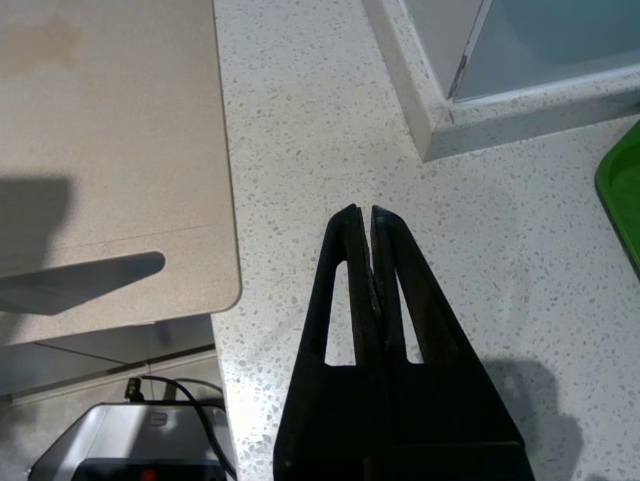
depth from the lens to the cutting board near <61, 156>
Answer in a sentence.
The distance between the lens and the cutting board near <61, 156> is 0.377 meters.

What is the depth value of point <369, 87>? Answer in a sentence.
Seen from the camera, point <369, 87> lies at a depth of 0.397 meters.

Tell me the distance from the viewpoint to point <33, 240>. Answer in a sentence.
The distance from the camera to point <33, 240> comes out to 0.358 meters.

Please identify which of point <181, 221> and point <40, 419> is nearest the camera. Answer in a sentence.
From the camera's viewpoint, the closer of point <181, 221> and point <40, 419> is point <181, 221>.

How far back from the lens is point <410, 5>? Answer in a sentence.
The range from the camera to point <410, 5> is 0.350 meters.

